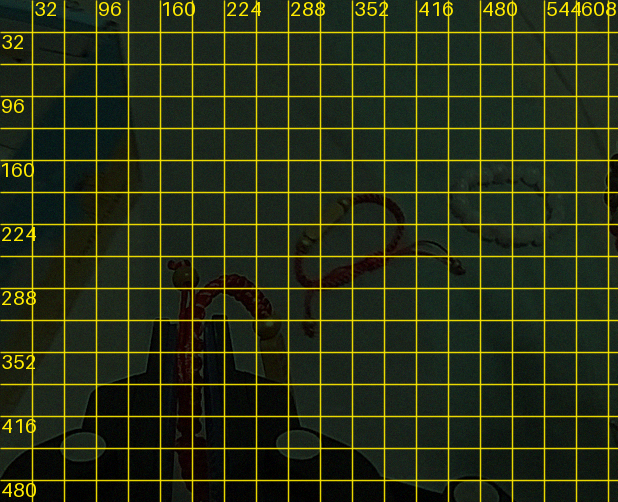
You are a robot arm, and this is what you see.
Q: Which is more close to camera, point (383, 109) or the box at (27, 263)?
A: The box at (27, 263)
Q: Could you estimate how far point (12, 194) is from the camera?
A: Roughly 176mm
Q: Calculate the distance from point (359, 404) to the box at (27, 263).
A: Roughly 167mm
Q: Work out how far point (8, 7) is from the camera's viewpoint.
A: Roughly 206mm
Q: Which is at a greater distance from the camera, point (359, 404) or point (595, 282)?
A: Point (595, 282)
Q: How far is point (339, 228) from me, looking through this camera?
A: Roughly 318mm
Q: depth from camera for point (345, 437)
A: Roughly 263mm
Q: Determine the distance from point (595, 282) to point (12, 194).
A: Roughly 330mm
